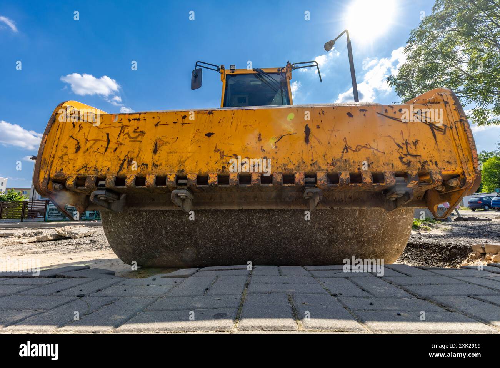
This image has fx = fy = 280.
[INFO] range the surface at column 88, row 172 to the interlocking paver seen at column 181, row 321: 17.5 inches
[INFO] distant one of the interlocking paver seen at column 181, row 321, the surface at column 214, row 148: the surface at column 214, row 148
[INFO] est. distance the surface at column 214, row 148 to the surface at column 158, row 166: 5.6 inches
[INFO] the surface at column 97, row 172 observed depth: 27.2 inches
[INFO] camera-to-surface at column 88, row 172 distance: 27.2 inches
